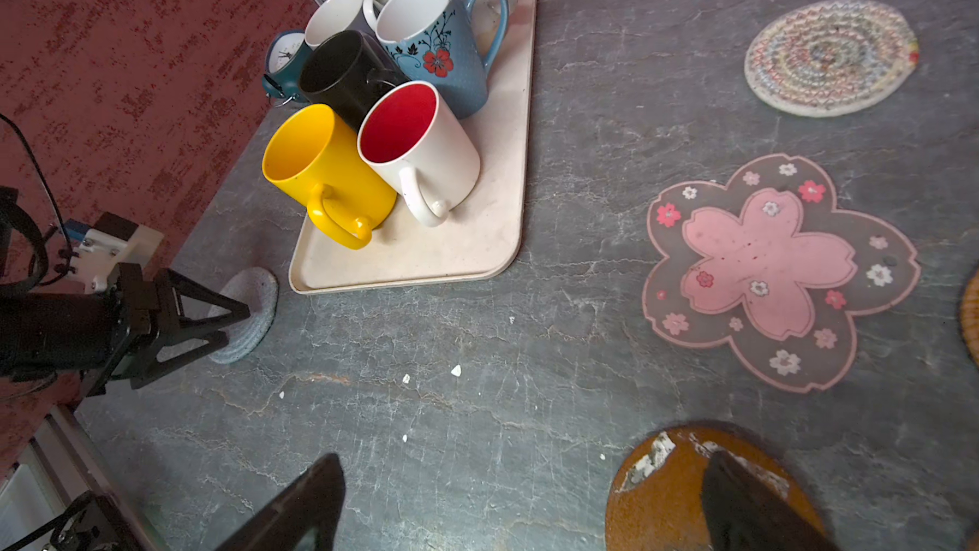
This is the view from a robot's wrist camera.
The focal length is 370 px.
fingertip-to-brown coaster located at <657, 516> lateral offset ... 3 in to the right
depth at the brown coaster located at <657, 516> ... 8 in
